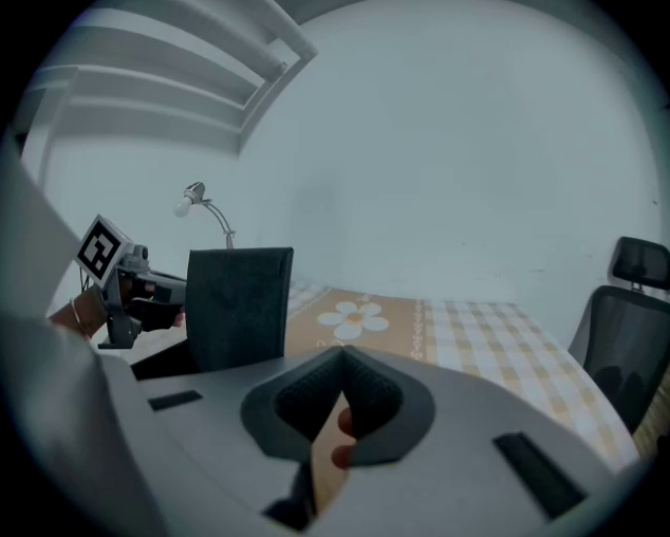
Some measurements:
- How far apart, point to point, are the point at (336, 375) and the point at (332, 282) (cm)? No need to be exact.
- Approx. 51 cm.
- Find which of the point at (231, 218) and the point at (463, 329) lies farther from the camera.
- The point at (231, 218).
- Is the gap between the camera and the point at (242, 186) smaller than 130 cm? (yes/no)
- Yes.
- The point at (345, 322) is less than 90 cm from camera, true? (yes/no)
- Yes.
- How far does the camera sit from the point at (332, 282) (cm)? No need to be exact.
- Approx. 60 cm.
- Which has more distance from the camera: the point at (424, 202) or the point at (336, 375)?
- The point at (424, 202).
